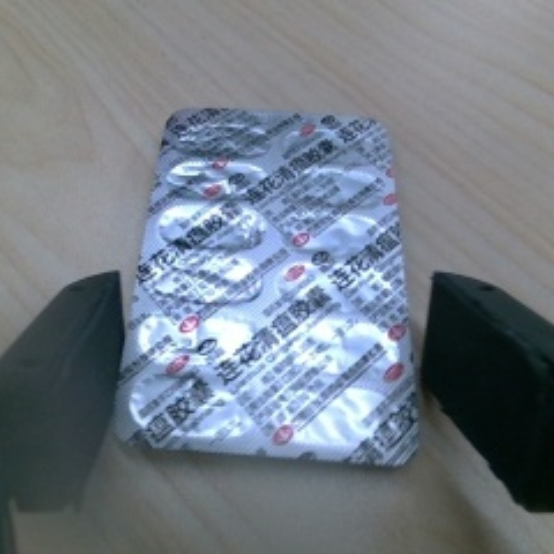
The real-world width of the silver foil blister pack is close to 49 mm.
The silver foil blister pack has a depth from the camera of 98 mm.
